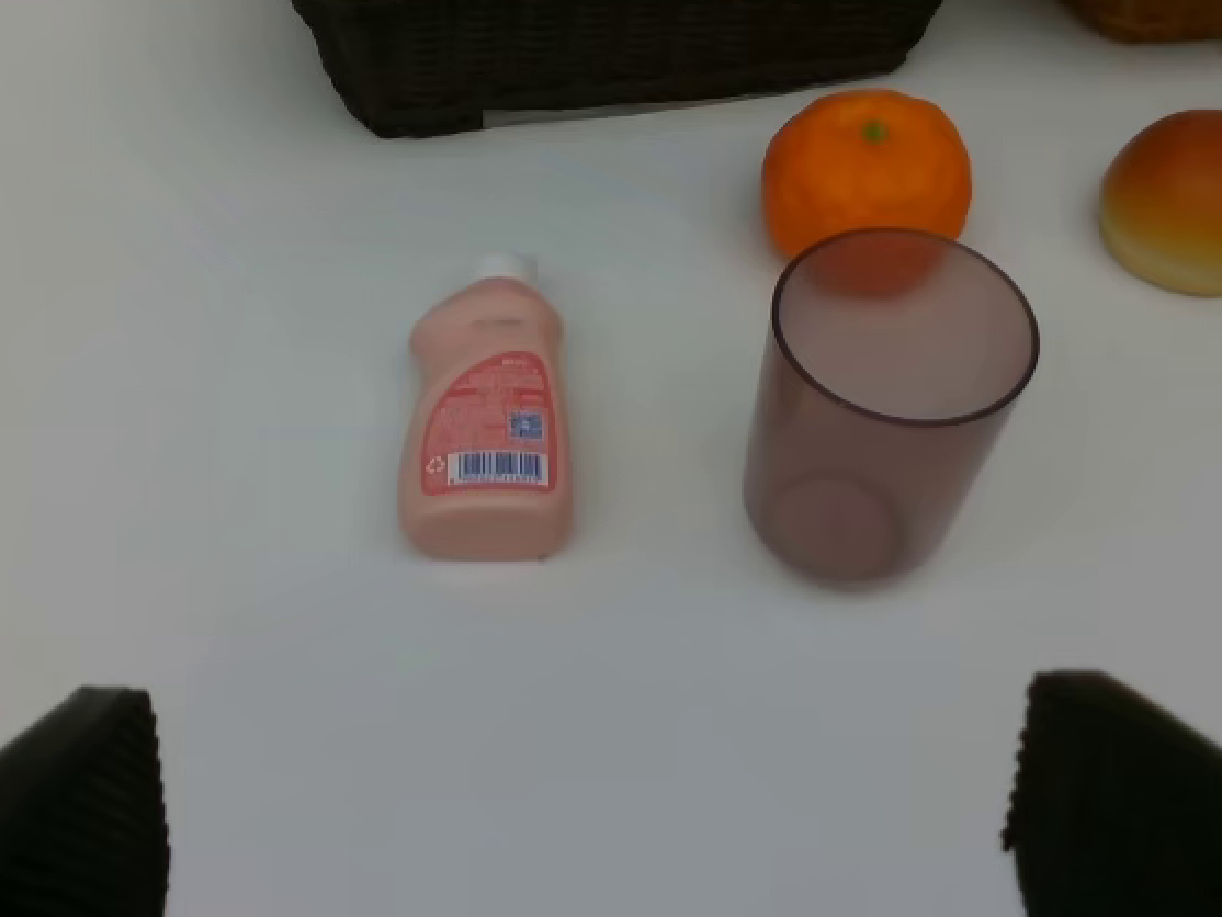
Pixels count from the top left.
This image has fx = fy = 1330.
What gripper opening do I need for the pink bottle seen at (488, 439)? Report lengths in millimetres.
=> 48 mm.
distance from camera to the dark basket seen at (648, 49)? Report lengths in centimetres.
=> 51.4 cm.
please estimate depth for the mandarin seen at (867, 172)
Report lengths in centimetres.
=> 45.8 cm.
